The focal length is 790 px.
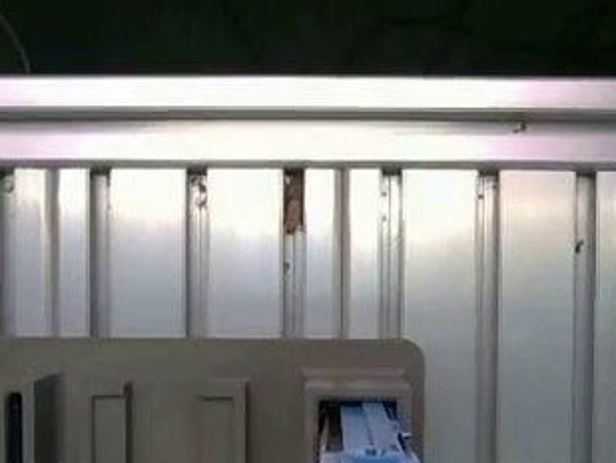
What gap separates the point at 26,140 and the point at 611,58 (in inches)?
40.12

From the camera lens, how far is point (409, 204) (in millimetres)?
327

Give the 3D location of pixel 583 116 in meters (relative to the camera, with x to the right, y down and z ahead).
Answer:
(0.113, -0.047, 0.328)

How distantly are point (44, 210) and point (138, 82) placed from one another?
0.065 m

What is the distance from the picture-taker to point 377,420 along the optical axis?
24.1 cm

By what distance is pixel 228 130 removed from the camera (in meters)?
0.332

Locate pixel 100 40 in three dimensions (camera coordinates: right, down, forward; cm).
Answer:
(-30.2, -27.5, 118.7)

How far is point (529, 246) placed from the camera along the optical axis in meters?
0.325

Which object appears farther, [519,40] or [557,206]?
[519,40]

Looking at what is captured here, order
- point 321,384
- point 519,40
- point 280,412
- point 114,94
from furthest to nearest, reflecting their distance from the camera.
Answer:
1. point 519,40
2. point 114,94
3. point 280,412
4. point 321,384

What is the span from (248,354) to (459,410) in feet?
0.295

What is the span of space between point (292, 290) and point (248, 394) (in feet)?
0.154

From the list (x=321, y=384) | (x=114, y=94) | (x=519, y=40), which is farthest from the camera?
(x=519, y=40)

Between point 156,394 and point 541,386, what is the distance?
0.516 feet

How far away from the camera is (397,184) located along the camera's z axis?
33.2 cm

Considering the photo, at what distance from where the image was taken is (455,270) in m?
0.325

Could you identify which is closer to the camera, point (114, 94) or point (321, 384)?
point (321, 384)

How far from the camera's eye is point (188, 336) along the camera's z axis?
318 millimetres

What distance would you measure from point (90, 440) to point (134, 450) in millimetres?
18

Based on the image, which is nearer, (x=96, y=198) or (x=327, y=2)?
(x=96, y=198)

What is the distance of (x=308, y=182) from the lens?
1.080 ft

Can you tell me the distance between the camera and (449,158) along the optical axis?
1.076 feet

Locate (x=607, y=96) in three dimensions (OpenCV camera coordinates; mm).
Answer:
(122, -54, 326)
